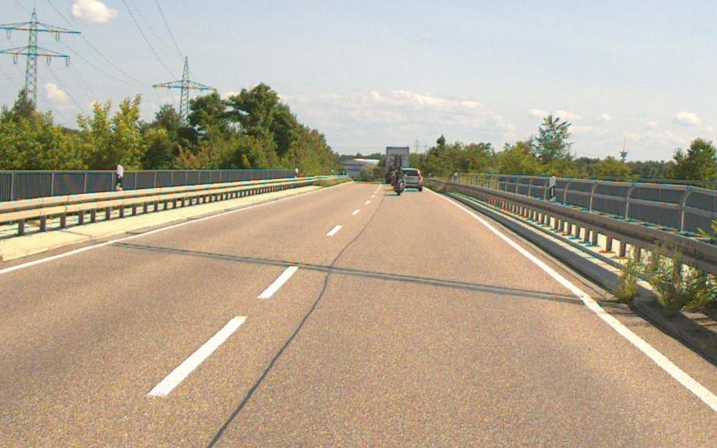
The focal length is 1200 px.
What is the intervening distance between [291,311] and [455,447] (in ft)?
21.3

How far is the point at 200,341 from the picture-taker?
11054mm

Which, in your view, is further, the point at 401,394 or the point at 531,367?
the point at 531,367

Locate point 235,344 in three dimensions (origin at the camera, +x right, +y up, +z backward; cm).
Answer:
(-109, -102, -1098)

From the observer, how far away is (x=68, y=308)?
13336 mm

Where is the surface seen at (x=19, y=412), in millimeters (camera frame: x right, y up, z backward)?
(-2185, -1159, -8046)

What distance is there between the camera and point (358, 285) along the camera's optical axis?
1617 centimetres

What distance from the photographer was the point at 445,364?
32.2 ft

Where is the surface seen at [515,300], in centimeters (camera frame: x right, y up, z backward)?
(188, -88, -1436)

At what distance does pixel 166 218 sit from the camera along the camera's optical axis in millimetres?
33484

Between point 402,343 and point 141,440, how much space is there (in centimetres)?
413

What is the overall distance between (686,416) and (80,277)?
10.9m

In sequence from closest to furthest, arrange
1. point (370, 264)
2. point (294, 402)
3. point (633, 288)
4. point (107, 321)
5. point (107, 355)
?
1. point (294, 402)
2. point (107, 355)
3. point (107, 321)
4. point (633, 288)
5. point (370, 264)

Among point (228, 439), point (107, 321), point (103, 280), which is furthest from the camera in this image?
point (103, 280)

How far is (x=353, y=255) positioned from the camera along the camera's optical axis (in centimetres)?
2114

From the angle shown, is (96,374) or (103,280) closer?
(96,374)

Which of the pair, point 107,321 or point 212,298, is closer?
point 107,321

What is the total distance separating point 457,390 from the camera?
860cm

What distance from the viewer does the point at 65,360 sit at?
10.1 meters

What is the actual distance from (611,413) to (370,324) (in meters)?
4.51

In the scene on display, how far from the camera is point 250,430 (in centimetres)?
740

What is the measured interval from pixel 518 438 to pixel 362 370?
8.54ft

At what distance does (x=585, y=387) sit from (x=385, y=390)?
1.49 metres
